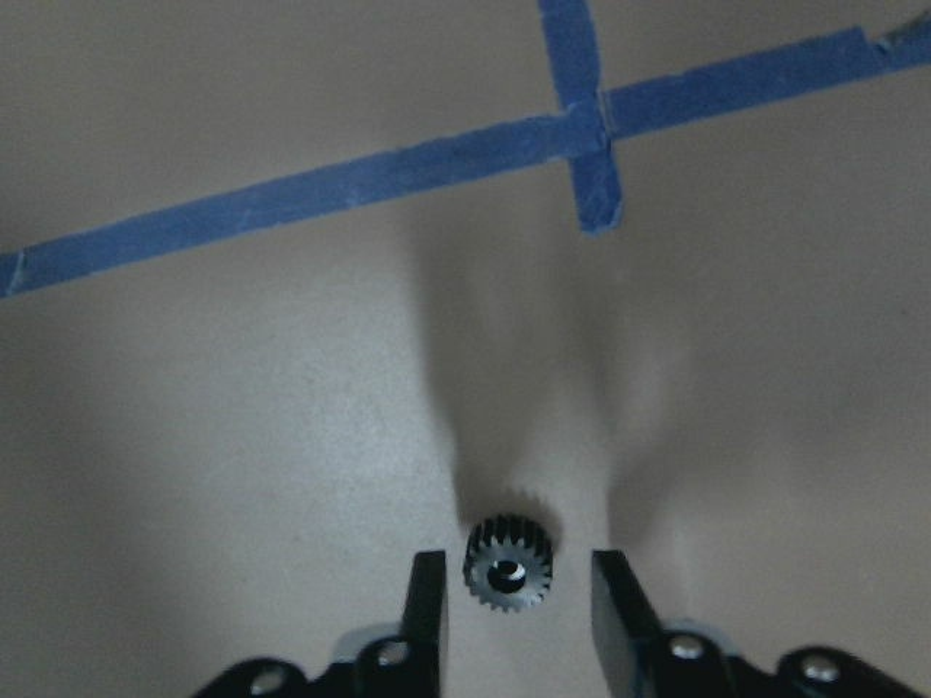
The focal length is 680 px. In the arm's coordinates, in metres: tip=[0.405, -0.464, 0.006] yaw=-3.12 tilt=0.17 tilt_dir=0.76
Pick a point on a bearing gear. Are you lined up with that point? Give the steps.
Bearing gear: at (509, 553)
Where the gripper would land: (518, 590)
Gap right in the picture ≈ -0.002 m
Gap up in the picture ≈ 0.009 m
Picture right, in the arm's axes = (cos(yaw), sin(yaw)) = (cos(-3.12), sin(-3.12)) = (-1.000, -0.022)
Picture up, in the arm's axes = (-sin(yaw), cos(yaw)) = (0.022, -1.000)
Move = gap right × picture right + gap up × picture up = -0.002 × (-1.000, -0.022) + 0.009 × (0.022, -1.000) = (0.002, -0.009) m
Goal = tip + move = (0.405, -0.464) + (0.002, -0.009) = (0.407, -0.473) m
Length of the move = √(0.002² + (-0.009)²) = 0.009 m
Lined up (within 0.02 m)? 0.009 < 0.02, so yes
